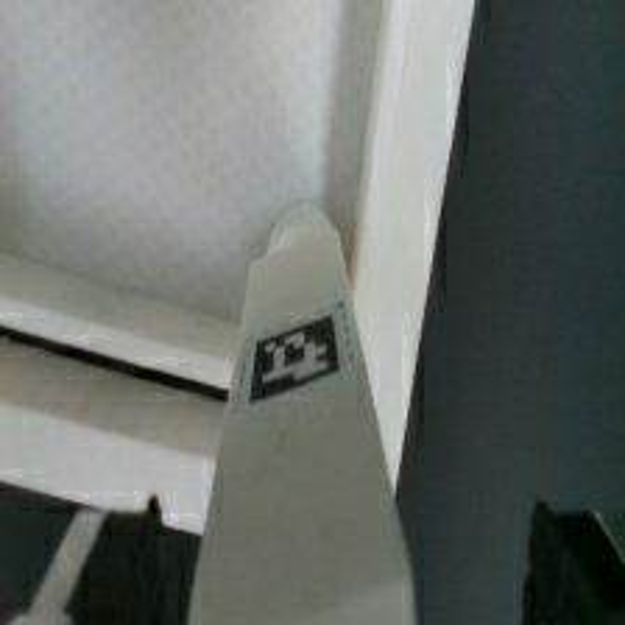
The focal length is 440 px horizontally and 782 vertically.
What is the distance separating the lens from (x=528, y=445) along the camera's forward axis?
211 mm

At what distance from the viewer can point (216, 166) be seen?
0.184 m

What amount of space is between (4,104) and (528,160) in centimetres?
21.7

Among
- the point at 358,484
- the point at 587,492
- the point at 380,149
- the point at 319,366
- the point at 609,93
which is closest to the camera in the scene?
the point at 358,484

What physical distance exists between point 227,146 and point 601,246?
16.4cm

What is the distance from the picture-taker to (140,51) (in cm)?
17.6

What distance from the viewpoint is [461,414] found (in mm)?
208

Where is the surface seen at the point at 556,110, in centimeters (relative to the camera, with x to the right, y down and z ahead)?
(9.9, -4.6, 18.4)

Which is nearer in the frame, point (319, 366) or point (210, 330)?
point (319, 366)

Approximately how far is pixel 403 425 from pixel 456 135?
0.072 metres

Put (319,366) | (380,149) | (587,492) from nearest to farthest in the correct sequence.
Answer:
1. (319,366)
2. (380,149)
3. (587,492)

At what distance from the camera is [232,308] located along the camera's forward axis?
0.195 metres

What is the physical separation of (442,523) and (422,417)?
35mm

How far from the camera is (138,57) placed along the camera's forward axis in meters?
0.176

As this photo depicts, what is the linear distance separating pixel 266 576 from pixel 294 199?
13.5 centimetres

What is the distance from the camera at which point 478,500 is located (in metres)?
0.216

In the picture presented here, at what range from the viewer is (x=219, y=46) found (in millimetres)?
176

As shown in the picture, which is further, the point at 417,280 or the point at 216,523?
the point at 417,280

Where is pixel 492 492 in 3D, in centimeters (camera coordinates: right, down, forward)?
(8.6, 5.1, 21.6)

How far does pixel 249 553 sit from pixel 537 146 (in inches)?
6.67

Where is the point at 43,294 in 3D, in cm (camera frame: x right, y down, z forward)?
(-10.7, -0.3, 17.3)

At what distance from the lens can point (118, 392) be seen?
18.9 cm

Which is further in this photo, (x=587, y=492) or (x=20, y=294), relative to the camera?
(x=587, y=492)
